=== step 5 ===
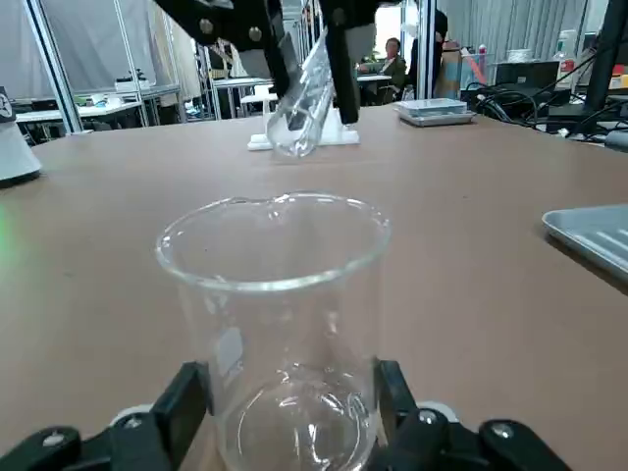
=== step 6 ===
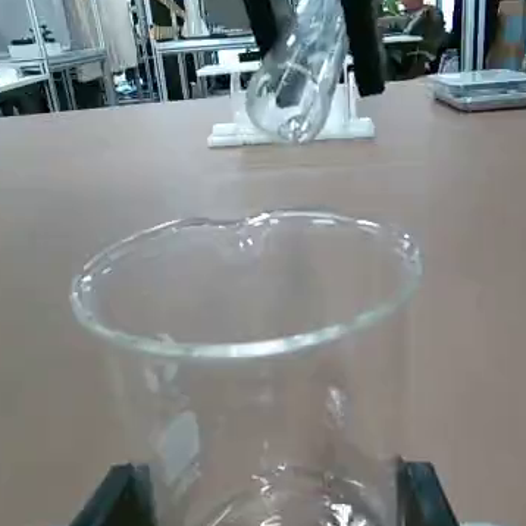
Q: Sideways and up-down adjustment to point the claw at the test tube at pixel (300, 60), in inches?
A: 0.1 in right, 5.8 in up
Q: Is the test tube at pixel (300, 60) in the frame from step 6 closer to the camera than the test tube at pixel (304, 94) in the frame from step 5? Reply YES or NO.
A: NO
